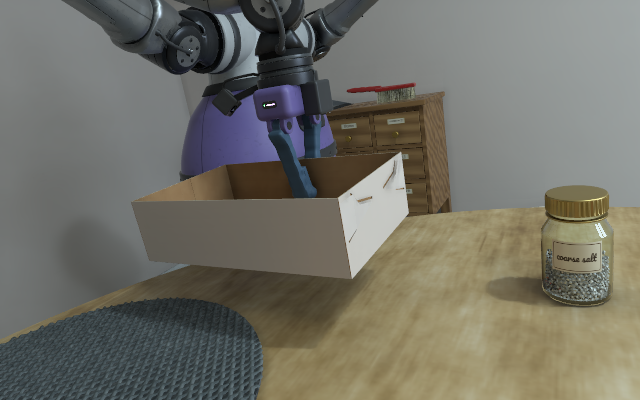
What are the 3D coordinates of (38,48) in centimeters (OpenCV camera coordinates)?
(-121.8, -65.5, 184.2)

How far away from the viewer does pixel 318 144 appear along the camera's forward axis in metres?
0.525

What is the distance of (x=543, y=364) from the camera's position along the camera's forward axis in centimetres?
31.2

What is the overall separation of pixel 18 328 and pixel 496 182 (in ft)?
6.905

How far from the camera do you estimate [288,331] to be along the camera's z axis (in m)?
0.410

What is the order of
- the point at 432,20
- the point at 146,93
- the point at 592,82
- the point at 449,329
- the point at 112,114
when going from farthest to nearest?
1. the point at 146,93
2. the point at 112,114
3. the point at 432,20
4. the point at 592,82
5. the point at 449,329

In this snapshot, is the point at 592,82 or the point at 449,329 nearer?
the point at 449,329

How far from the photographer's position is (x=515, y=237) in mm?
532

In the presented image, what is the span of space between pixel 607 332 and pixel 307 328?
25.0 cm

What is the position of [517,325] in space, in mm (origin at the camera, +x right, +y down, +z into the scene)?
(168, 106, 361)

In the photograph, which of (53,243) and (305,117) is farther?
(53,243)

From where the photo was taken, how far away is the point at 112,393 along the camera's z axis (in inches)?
13.91

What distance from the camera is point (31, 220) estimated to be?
71.37 inches

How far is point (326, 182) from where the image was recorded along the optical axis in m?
0.504

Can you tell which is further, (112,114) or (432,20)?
(112,114)

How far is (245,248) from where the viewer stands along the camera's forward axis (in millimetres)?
389

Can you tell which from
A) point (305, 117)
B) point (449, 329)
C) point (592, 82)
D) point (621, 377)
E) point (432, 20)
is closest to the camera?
point (621, 377)

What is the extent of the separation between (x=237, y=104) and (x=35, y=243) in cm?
175.3

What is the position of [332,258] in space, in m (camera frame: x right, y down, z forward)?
(0.010, 0.047, 0.345)

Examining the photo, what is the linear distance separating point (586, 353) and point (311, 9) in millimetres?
1978

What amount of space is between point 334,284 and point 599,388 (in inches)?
10.55

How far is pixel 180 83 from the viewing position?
2517mm

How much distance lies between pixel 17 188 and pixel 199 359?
1.810 metres
